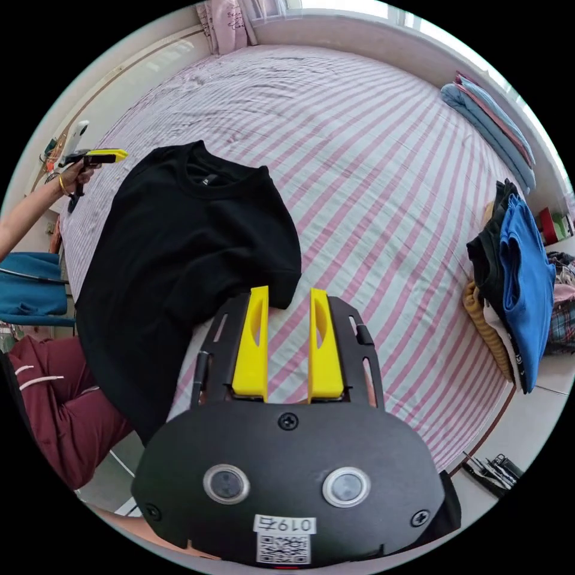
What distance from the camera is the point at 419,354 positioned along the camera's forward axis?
21.7 cm

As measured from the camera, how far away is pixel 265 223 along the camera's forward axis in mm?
250

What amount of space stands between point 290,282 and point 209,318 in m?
0.145

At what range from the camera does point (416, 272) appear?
0.230 m

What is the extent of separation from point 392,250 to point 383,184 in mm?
132

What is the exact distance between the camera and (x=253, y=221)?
0.821 ft

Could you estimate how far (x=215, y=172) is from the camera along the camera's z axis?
26.6 cm

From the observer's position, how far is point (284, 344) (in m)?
0.239

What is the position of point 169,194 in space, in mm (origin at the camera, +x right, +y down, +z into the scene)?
(-264, -208, 274)

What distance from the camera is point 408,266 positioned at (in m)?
0.233

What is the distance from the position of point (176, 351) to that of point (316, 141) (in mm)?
492

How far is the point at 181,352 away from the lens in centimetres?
25.3

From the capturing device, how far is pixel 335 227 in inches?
9.73

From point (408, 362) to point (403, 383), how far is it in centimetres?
3.7

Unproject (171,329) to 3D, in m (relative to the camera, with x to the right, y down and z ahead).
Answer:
(-0.211, 0.070, 0.250)

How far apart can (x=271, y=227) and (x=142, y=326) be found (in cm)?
31.9

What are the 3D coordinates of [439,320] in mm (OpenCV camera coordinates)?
(259, 52, 217)

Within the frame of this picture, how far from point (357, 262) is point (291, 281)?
0.106 metres
